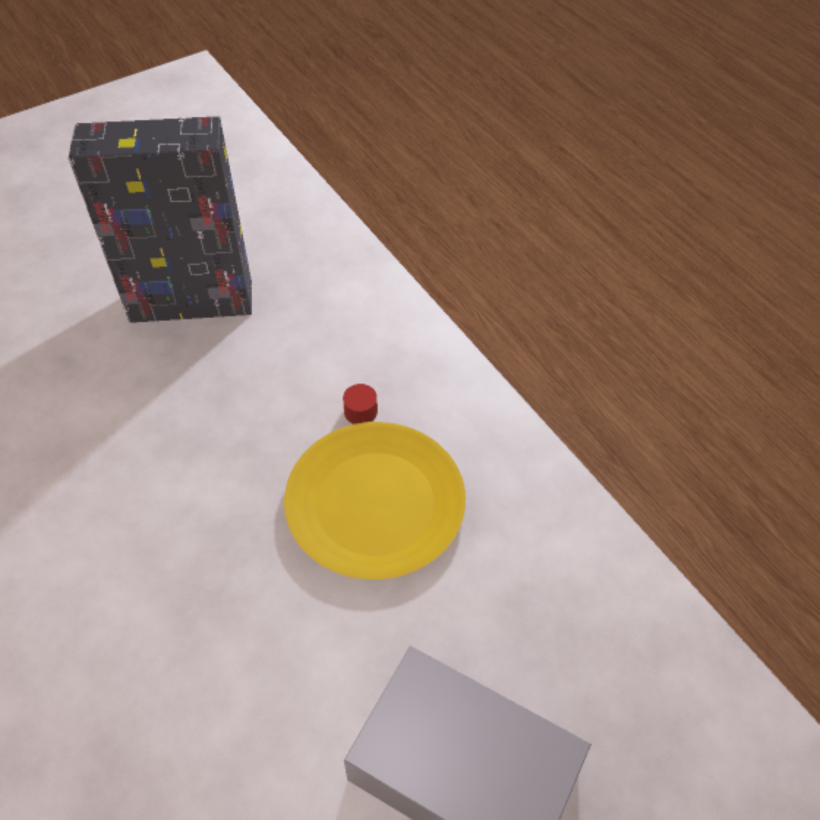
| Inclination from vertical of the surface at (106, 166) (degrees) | 0 |
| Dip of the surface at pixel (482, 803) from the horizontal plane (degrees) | 0 |
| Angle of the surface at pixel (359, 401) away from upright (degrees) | 89 |
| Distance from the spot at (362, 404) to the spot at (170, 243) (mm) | 203 |
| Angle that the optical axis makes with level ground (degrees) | 54 |
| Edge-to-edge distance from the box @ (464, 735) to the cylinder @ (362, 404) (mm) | 208 |
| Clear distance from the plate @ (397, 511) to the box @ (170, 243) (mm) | 156 |
